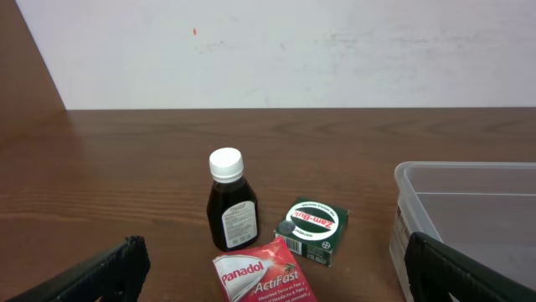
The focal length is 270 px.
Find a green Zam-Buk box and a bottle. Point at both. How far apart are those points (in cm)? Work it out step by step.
Green Zam-Buk box: at (311, 227), depth ≈ 28.2 cm
Bottle: at (231, 206), depth ≈ 25.7 cm
Gap in the image plane ≈ 8.4 cm
Depth gap = 28.2 − 25.7 = 2.5 cm
Distance = √(gap in the image plane² + depth gap²) = √(8.4² + 2.5²) = 8.8 cm
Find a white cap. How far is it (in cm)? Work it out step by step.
Position in the image: (226, 163)
Edges: (226, 148), (226, 182)
Span in pixels = 182 − 148 = 34 px
Real span ≈ 3.3 cm
Distance from the camera = focal length × real span / span in pixels = 270 × 3.3 / 34 = 26.2 cm
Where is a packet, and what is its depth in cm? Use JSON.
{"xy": [261, 276], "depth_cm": 22.7}
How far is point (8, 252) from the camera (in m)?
0.30
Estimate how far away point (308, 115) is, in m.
0.58
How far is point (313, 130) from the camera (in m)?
0.52
